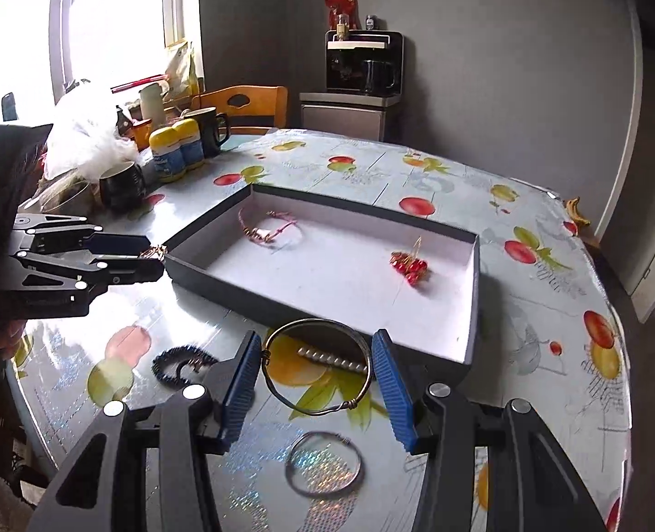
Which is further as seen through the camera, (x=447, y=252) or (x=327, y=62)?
(x=327, y=62)

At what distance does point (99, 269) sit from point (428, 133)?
1.482 m

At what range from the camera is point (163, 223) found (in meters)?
0.365

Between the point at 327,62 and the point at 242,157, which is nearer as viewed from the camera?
the point at 242,157

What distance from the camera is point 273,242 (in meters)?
0.319

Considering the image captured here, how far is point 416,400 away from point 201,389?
0.063m

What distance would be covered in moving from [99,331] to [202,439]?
0.250m

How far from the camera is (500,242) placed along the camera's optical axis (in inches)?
13.09

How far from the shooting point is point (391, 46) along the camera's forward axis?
1006 mm

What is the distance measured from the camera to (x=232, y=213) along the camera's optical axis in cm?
34.2

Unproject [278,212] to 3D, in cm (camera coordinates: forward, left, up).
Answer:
(36.6, 6.4, 7.1)

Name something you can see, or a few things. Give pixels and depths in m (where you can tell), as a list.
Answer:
- wooden chair (245, 107): 0.809 m
- beaded bracelet (177, 366)
- thin wire bangle (318, 368)

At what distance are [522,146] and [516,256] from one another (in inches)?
46.83

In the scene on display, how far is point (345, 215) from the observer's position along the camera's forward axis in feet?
1.085

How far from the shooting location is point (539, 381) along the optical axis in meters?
0.177

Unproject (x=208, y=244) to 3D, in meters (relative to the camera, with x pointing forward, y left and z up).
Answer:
(0.313, 0.141, 0.026)

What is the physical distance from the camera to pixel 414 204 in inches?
15.85

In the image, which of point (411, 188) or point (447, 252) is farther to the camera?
point (411, 188)
